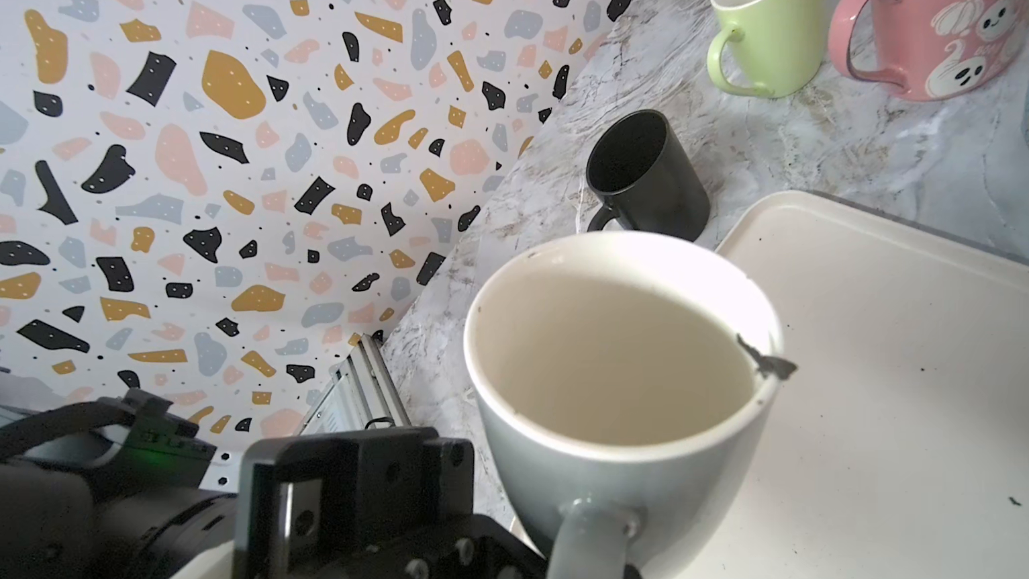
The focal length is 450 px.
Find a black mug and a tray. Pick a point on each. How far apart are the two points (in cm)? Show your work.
Black mug: at (628, 147), depth: about 41.8 cm
Tray: at (995, 408), depth: about 25.5 cm
Offset across the image: about 27.3 cm
Depth offset = 41.8 - 25.5 = 16.3 cm
Total distance = sqrt(offset across the image^2 + depth offset^2) = sqrt(27.3^2 + 16.3^2) = 31.8 cm
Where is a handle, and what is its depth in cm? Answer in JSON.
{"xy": [588, 553], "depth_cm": 8.5}
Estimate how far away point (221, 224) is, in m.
0.58
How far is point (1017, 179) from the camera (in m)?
0.29
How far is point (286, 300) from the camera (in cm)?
66.0
